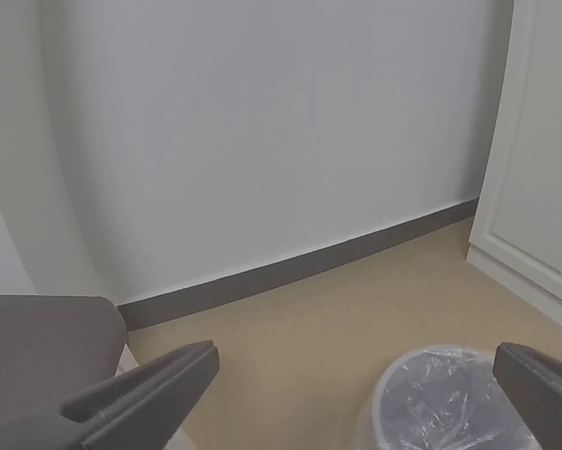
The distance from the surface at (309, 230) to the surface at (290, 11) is 572 mm.
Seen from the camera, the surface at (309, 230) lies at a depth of 881 mm.
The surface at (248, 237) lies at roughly 815 mm from the camera.
